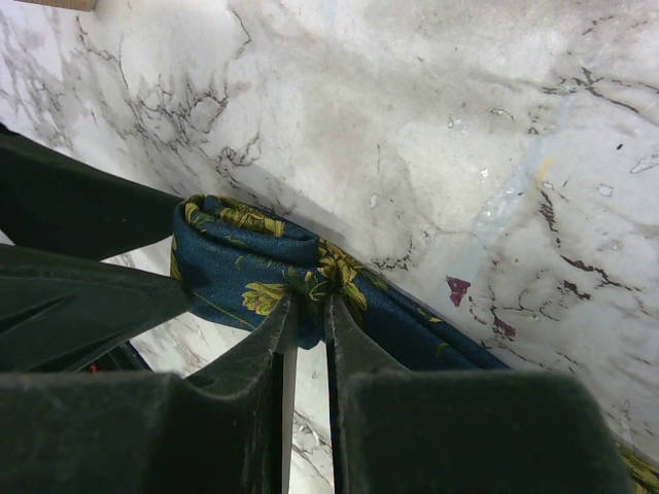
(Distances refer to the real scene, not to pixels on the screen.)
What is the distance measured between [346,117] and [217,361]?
87 mm

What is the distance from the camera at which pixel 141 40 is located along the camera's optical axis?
0.651 ft

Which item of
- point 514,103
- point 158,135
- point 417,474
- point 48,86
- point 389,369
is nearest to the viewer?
point 417,474

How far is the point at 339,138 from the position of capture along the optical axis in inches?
5.36

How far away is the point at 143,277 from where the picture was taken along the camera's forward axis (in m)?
0.135

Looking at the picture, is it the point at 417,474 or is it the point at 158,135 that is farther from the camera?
the point at 158,135

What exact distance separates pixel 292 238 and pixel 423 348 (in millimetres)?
59

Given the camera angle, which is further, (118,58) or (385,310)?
(118,58)

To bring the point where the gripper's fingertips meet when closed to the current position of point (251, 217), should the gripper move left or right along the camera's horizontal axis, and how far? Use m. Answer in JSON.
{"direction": "left", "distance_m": 0.024}

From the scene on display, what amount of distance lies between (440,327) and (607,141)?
0.217 ft

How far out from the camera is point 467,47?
0.335 feet

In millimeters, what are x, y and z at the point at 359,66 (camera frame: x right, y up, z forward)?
(8, 57, 124)

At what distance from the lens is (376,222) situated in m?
0.135

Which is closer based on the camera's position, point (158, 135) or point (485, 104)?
point (485, 104)

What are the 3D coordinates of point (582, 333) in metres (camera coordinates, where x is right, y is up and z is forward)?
(0.064, -0.022, 0.102)

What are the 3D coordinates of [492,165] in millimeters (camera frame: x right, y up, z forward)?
(42, 22, 106)

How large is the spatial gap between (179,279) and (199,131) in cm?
7.5

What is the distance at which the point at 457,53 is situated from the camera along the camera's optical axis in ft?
0.342

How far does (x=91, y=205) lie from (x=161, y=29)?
0.088 meters

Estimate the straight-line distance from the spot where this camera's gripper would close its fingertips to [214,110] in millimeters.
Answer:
96

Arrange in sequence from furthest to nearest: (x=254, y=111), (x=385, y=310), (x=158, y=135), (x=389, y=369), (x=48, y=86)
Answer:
(x=48, y=86), (x=158, y=135), (x=254, y=111), (x=385, y=310), (x=389, y=369)

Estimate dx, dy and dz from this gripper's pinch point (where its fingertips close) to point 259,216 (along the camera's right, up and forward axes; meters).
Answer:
(-0.021, 0.032, 0.001)

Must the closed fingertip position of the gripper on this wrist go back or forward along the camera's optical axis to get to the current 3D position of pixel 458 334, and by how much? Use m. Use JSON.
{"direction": "back", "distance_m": 0.025}

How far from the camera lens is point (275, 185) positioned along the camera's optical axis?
6.40 inches

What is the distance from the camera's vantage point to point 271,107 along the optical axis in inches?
6.02

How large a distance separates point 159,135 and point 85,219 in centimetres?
6.2

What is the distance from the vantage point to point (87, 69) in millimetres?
246
